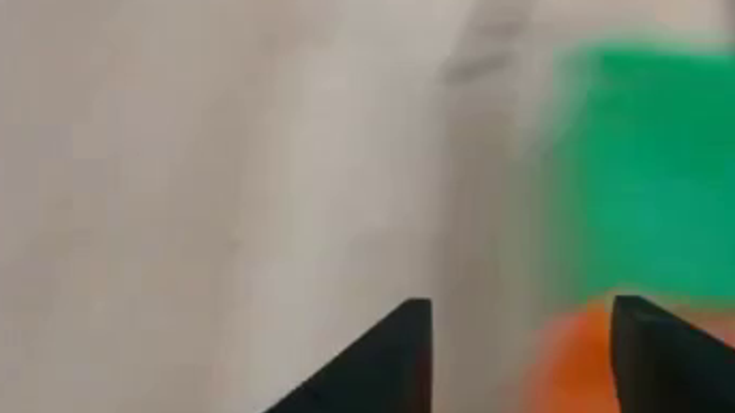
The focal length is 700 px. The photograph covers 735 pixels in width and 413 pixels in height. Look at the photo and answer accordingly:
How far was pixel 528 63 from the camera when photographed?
15.71 inches

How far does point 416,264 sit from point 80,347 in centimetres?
15.1

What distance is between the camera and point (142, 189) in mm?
332

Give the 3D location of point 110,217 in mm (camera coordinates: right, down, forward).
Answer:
(-113, 5, 325)

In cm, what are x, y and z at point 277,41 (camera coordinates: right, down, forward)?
(-4.6, -8.7, 37.3)

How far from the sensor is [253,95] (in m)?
0.359

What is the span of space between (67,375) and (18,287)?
4.3 centimetres

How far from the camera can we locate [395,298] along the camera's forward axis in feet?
1.098

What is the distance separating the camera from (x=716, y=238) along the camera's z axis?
32.1 centimetres

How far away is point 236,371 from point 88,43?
174 mm

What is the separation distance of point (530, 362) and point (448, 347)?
4.2cm

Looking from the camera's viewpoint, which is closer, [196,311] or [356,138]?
[196,311]

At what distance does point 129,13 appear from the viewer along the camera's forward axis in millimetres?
363

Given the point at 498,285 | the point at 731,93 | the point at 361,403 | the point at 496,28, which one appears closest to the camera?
the point at 361,403

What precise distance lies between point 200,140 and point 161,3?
7.9 centimetres

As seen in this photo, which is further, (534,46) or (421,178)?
(534,46)

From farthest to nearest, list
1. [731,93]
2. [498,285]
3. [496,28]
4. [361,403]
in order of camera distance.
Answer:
[496,28] > [498,285] > [731,93] > [361,403]

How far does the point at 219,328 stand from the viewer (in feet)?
1.036

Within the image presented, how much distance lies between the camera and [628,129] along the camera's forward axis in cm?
32.7

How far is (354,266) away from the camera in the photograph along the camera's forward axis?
0.337 metres

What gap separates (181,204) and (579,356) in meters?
0.194

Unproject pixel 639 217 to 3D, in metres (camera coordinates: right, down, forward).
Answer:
(0.130, 0.005, 0.320)
